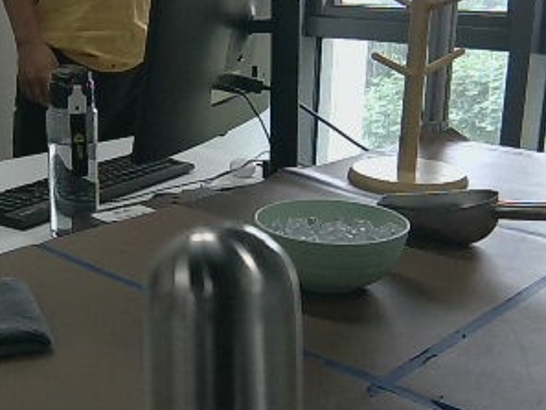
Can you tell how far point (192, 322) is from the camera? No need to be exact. Around 106 millimetres.
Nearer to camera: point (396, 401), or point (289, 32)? point (396, 401)
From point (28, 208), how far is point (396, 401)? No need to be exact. Close to 818 millimetres.
